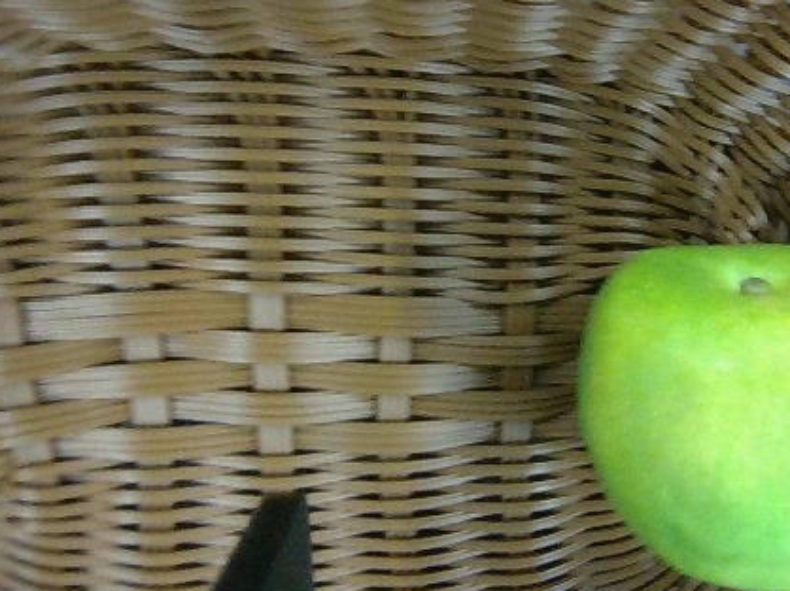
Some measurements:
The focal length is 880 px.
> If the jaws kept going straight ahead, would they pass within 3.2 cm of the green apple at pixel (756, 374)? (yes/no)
no
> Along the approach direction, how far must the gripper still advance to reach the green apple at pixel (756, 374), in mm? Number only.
23
